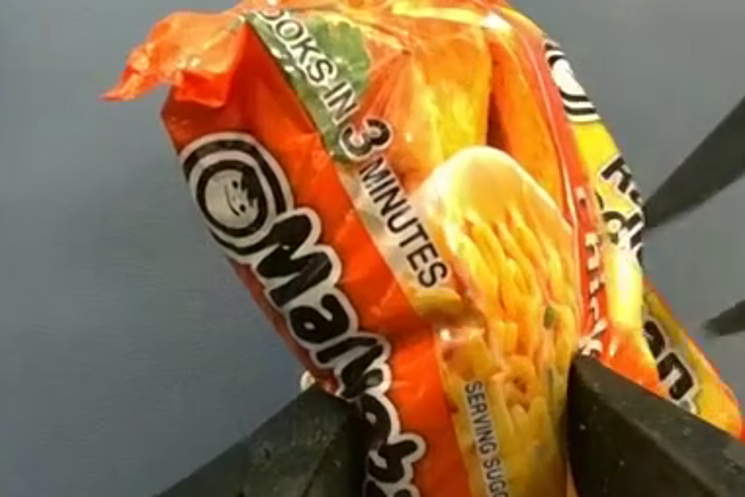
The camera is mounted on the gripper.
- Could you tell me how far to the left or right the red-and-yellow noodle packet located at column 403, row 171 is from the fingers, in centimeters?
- Should be 1.1 cm left.
